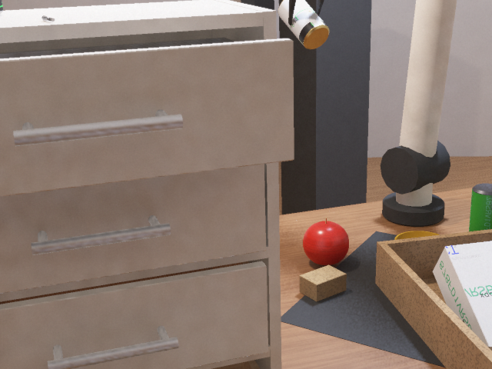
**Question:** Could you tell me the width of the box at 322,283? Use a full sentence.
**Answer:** Edge to edge, the box at 322,283 spans 5 centimeters.

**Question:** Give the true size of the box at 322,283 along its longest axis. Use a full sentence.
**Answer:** Along its longest axis, the box at 322,283 measures 8 centimeters.

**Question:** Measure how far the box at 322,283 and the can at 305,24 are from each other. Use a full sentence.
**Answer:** The vector from the box at 322,283 to the can at 305,24 has a length of 66 centimeters.

